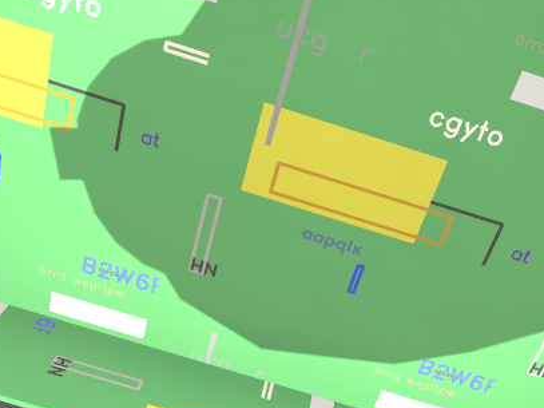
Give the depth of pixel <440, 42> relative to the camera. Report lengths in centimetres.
26.0cm

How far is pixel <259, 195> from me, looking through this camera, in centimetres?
29.6cm

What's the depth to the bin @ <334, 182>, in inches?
11.4in

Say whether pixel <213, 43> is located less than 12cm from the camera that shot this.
No

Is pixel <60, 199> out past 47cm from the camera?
No

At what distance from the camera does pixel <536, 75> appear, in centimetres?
25.9cm

